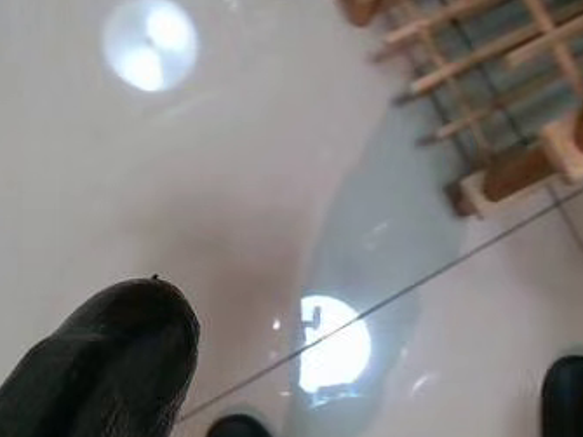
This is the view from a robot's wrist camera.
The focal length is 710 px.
> From the camera, how far is the surface at <512, 350>?
About 65.2cm
> How far away from the viewer does the surface at <484, 103> sit?
About 66.6cm
> Is the camera more than 30cm away from the surface at <75, 93>?
Yes
> Need depth of the surface at <288, 0> from the camera.
About 67.8cm
> Please tell me the depth of the surface at <296, 373> as seen from the camera.
About 65.5cm
> Work out how far the surface at <317, 277> is from the surface at <75, 93>.
About 28.1cm
> distance from camera to the surface at <361, 366>?
About 65.5cm
